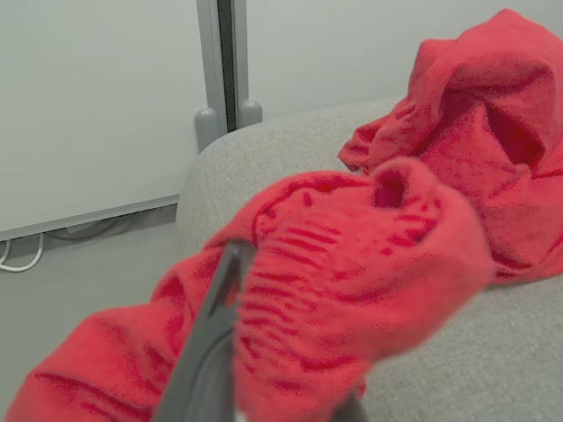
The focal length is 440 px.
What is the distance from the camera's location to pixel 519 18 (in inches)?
11.19

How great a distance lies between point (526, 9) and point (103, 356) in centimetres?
97.1

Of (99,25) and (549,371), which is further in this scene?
(99,25)

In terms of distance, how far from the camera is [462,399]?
0.213 m

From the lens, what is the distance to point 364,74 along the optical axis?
31.66 inches

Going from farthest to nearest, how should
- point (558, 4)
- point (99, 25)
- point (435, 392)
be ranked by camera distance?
1. point (558, 4)
2. point (99, 25)
3. point (435, 392)

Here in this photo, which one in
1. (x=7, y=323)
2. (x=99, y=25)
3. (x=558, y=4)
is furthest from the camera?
(x=558, y=4)

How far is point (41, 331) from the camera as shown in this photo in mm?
672

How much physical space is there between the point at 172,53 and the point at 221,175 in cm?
34.9

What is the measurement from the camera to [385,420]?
21.1 centimetres

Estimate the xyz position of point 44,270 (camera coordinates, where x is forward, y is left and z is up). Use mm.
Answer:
(776, 431, -108)

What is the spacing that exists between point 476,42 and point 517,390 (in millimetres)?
183

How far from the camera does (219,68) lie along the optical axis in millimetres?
711

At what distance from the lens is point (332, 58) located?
76.4 centimetres

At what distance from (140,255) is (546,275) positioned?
69.1cm

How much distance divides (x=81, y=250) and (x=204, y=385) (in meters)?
0.842

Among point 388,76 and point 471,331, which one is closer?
point 471,331

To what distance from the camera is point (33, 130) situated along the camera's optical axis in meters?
0.658

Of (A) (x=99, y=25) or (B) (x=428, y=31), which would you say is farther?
(B) (x=428, y=31)

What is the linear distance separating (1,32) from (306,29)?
0.443m

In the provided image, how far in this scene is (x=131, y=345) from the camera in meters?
0.094

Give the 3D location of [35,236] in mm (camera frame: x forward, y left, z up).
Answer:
(842, 485, -49)

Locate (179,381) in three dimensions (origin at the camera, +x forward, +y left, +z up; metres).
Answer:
(0.059, 0.014, -0.023)
